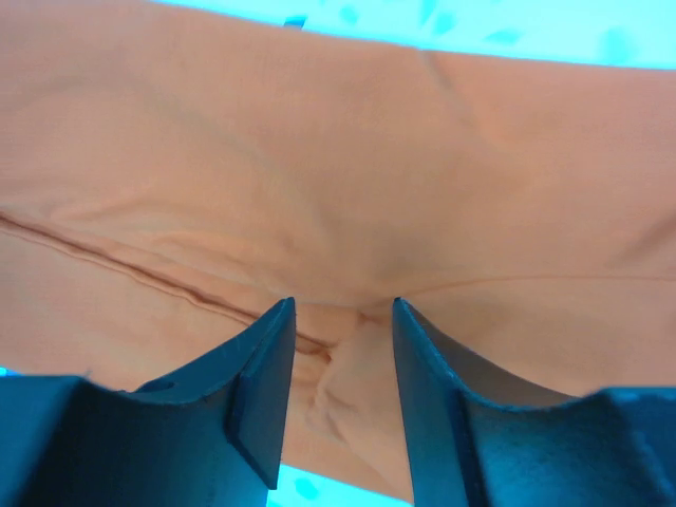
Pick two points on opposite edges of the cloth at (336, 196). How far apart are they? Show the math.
Actual size ≈ 22.1 cm
Opposite edges: (300, 467), (358, 40)
Apparent size = √((358 − 300)² + (467 − 40)²) = 431 px
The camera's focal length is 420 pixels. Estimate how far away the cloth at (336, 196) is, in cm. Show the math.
Depth = focal length × actual size / apparent size = 420 × 22.1 / 431 = 21.5 cm
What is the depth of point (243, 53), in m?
0.188
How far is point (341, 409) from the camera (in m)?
0.221
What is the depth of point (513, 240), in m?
0.185
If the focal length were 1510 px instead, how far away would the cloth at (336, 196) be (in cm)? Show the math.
Depth = focal length × actual size / apparent size = 1510 × 22.1 / 431 = 77.4 cm
